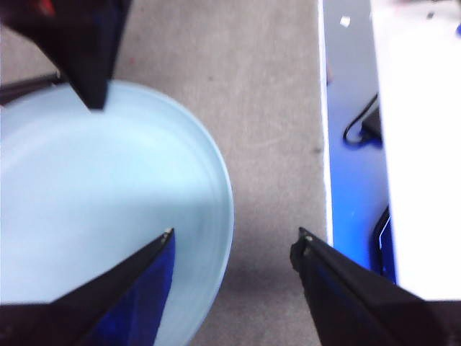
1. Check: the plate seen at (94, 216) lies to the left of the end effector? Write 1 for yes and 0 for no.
1
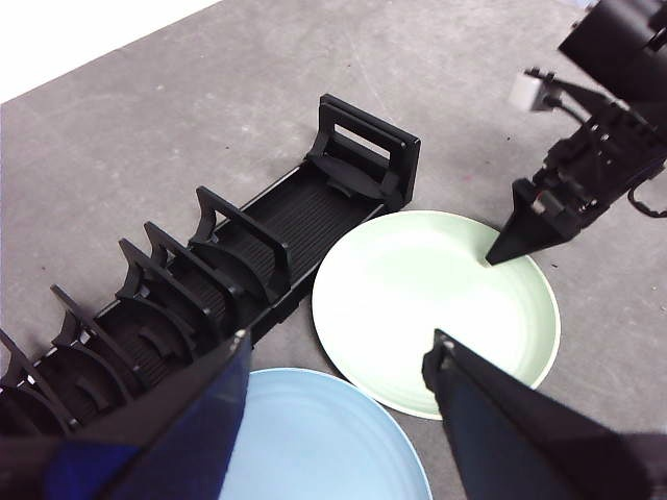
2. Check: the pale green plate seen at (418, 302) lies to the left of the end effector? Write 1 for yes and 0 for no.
0
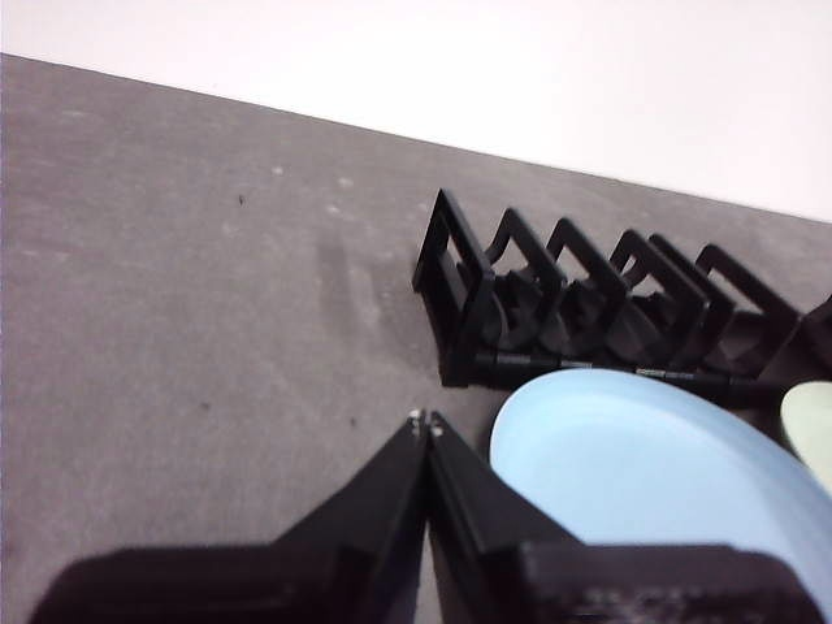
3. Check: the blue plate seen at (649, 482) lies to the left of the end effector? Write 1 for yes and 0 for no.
0
